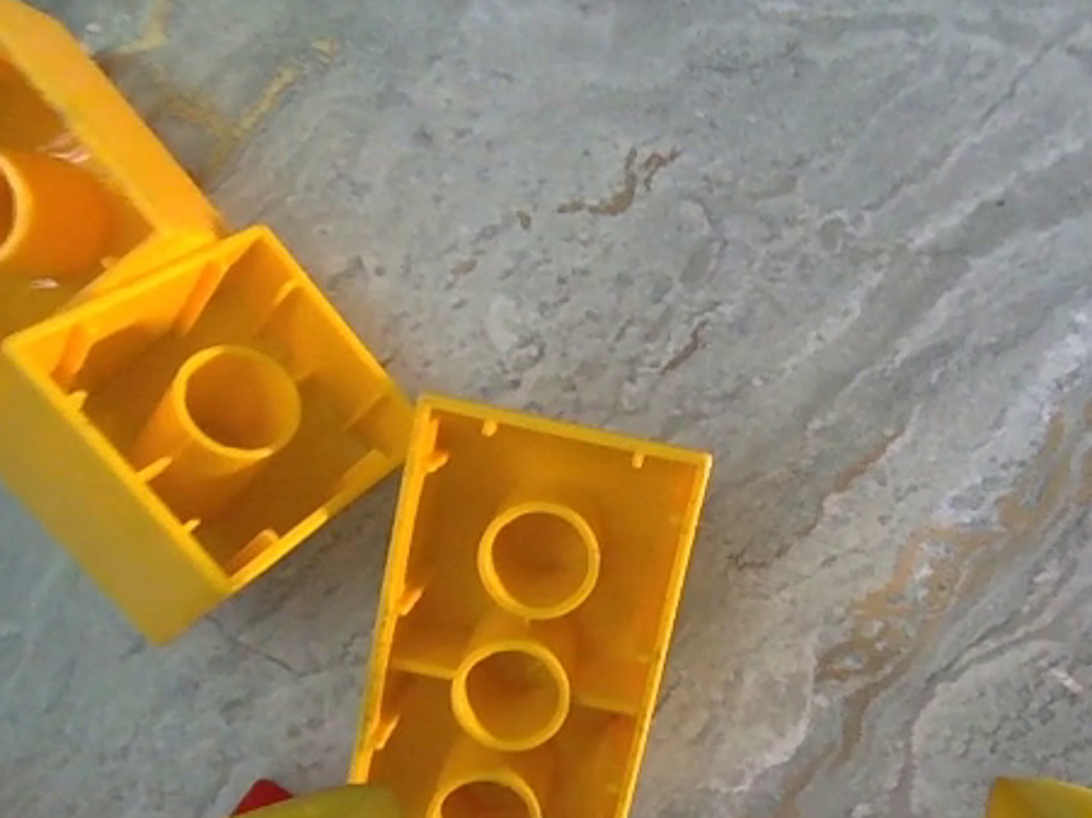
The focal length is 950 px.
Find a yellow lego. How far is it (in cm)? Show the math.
Location: (546, 536)
Opposite edges: (374, 658), (649, 717)
Size in pixels = sqrt((649 - 374)^2 + (717 - 658)^2) = 281 px
Actual size ≈ 3.1 cm
Distance from the camera = focal length * actual size / size in pixels = 950 * 3.1 / 281 = 10.5 cm
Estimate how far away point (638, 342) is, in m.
0.122
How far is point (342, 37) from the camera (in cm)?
11.4
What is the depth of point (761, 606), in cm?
12.9
